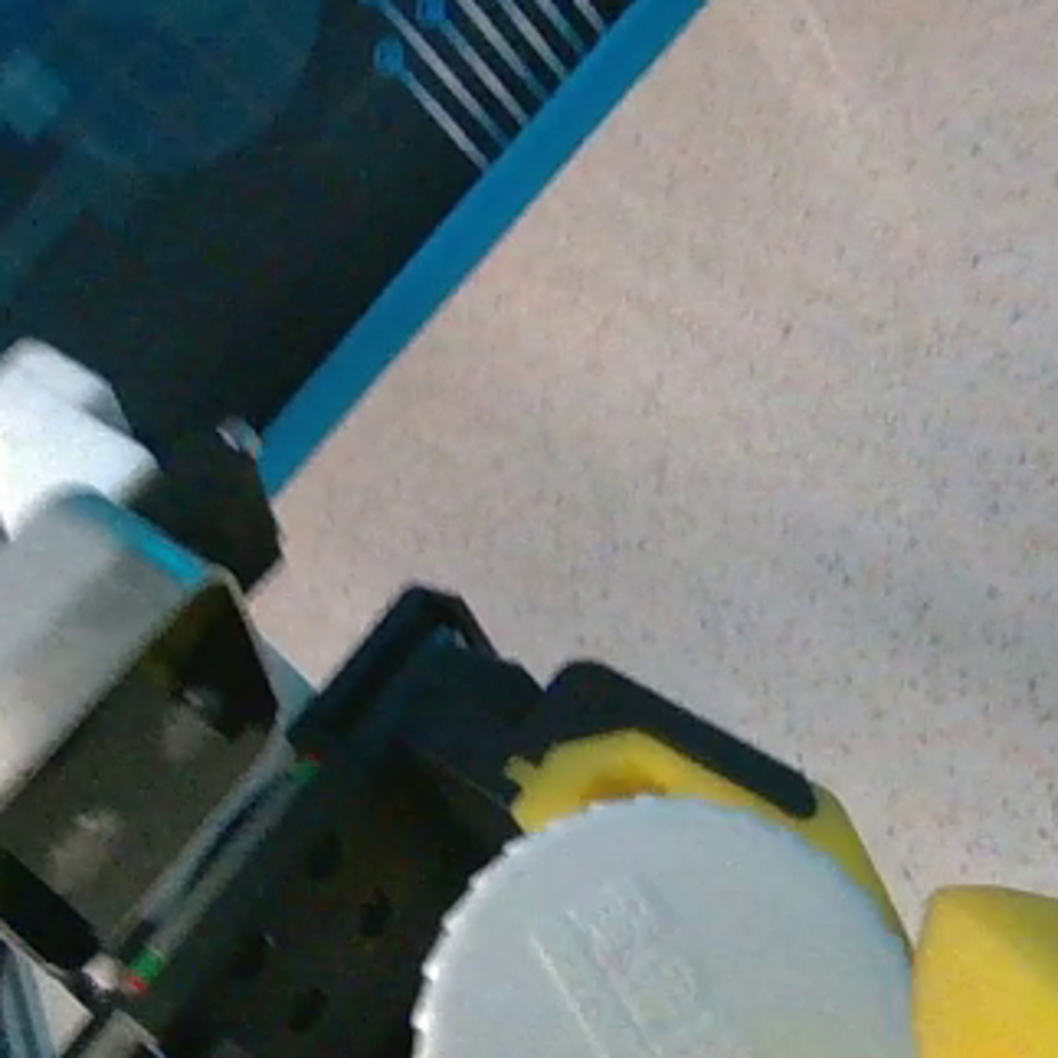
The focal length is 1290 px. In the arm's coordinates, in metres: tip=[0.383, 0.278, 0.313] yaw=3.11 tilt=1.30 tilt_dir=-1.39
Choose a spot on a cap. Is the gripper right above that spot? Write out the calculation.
Cap: pixel (676, 1036)
Spot straight below the gripper: (566, 1029)
Error right in the picture ≈ 0.008 m
Error up in the picture ≈ -0.001 m
Picture right, in the arm's axes = (cos(yaw), sin(yaw)) = (cos(3.11), sin(3.11)) = (-1.000, 0.032)
Picture up, in the arm's axes = (-sin(yaw), cos(yaw)) = (-0.032, -1.000)
Move = error right · picture right + error up · picture up = 0.008 · (-1.000, 0.032) + (-0.001) · (-0.032, -1.000) = (-0.008, 0.001) m
Goal = tip + move = (0.383, 0.278) + (-0.008, 0.001) = (0.375, 0.279) m
Distance to move = √((-0.008)² + 0.001²) = 0.008 m
Lined up (within 0.02 m)? 0.008 < 0.02, so yes
